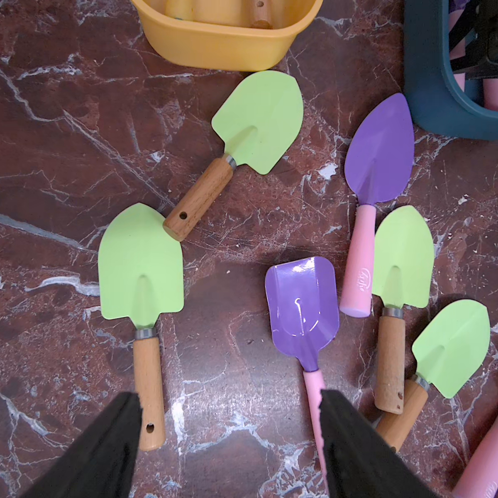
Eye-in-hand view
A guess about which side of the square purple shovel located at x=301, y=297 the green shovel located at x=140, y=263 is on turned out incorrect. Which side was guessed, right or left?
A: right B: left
A
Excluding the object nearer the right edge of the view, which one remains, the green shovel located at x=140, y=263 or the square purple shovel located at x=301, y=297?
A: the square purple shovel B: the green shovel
B
